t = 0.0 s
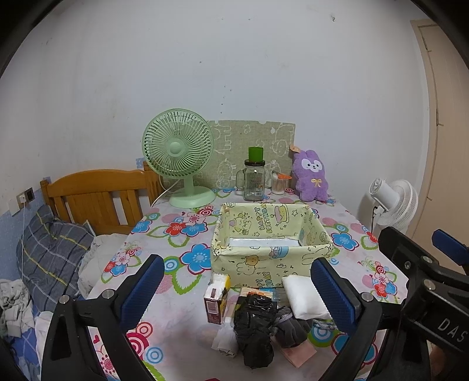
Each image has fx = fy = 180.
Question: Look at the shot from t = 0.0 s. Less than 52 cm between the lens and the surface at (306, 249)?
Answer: yes

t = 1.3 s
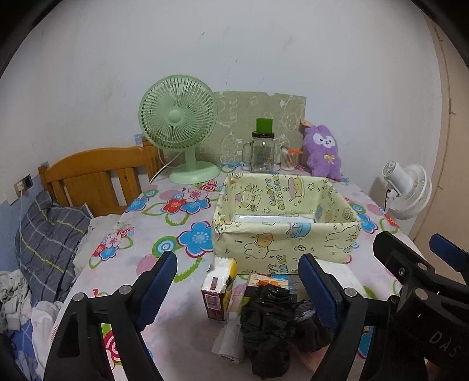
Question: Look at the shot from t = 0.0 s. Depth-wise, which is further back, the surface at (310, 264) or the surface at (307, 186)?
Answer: the surface at (307, 186)

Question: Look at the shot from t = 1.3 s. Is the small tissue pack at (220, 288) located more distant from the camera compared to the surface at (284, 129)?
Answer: no

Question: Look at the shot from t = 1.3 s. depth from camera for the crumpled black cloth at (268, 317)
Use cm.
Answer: 14.1 cm

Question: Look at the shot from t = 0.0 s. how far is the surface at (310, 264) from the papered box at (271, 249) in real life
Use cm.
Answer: 7.9 cm

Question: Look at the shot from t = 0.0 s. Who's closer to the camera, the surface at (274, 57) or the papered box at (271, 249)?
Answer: the papered box at (271, 249)

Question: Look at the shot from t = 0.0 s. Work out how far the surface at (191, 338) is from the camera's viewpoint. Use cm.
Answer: 20.4 cm

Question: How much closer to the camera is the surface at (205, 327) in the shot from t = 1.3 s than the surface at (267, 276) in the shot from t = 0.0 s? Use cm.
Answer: 9.8 cm

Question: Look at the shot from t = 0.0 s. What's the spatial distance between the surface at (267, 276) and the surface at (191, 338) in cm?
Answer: 15.8 cm

